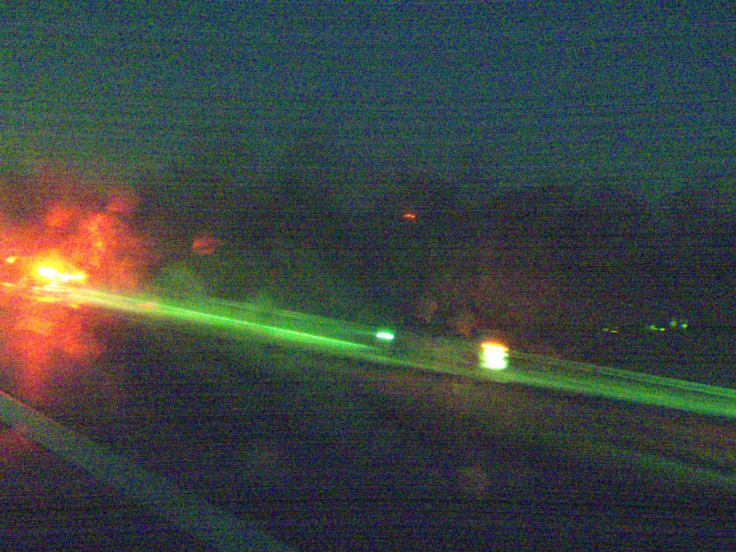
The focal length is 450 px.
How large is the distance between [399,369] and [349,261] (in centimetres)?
2565

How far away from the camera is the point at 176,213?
41.7 metres

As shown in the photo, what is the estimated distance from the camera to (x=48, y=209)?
44069mm

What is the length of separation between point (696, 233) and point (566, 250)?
6.72m

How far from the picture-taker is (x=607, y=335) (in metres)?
23.3

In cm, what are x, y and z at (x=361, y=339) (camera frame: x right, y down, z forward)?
(-33, 304, 2242)

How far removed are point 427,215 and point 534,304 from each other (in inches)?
347

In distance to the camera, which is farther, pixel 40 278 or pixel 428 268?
pixel 428 268

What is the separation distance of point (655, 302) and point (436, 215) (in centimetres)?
1200

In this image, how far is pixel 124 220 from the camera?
44.9 m

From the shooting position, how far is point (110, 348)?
24.1ft

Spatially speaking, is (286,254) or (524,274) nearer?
(524,274)

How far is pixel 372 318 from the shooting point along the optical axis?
96.7ft

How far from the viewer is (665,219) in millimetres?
23786

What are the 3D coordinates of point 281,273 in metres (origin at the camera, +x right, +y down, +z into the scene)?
(-6.29, -0.13, 33.30)

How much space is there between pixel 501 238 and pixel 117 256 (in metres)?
30.2

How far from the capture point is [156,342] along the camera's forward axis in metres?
8.17

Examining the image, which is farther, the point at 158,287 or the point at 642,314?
the point at 158,287

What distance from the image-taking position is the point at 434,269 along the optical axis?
31732 millimetres

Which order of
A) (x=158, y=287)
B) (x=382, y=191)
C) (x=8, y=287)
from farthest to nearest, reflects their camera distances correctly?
(x=158, y=287), (x=382, y=191), (x=8, y=287)

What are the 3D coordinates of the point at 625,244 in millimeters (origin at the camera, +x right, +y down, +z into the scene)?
(13510, -1556, 23594)

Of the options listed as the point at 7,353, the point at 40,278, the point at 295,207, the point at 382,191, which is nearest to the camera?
the point at 7,353

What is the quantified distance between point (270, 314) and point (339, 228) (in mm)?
11478
